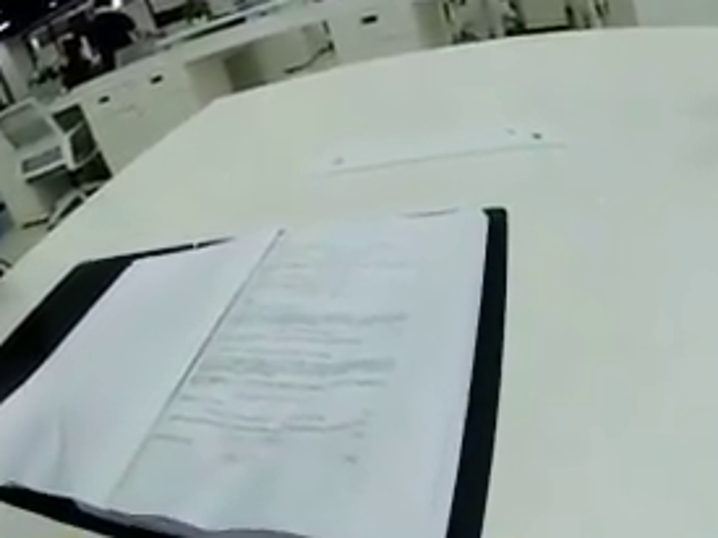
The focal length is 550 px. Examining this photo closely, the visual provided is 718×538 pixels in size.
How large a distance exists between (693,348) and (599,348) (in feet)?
0.19

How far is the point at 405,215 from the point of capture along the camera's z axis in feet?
1.59

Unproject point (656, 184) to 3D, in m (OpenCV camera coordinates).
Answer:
(0.261, -0.078, 0.430)

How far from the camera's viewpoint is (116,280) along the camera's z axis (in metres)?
0.53

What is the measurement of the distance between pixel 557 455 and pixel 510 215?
0.784 feet

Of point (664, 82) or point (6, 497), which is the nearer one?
point (6, 497)

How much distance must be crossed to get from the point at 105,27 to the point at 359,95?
15.190 feet

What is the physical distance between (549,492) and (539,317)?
0.13 metres

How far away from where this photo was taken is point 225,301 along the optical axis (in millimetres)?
425

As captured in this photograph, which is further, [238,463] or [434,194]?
[434,194]

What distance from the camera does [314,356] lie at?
33.7 centimetres

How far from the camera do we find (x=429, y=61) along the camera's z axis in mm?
1000

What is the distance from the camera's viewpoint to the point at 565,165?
49.5 cm

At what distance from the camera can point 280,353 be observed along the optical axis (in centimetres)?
35.0

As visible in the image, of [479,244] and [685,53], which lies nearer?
[479,244]

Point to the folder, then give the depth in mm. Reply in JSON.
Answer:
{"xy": [479, 400], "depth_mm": 284}

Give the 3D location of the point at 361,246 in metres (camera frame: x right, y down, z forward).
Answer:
(0.002, -0.018, 0.443)

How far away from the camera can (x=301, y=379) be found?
321 millimetres
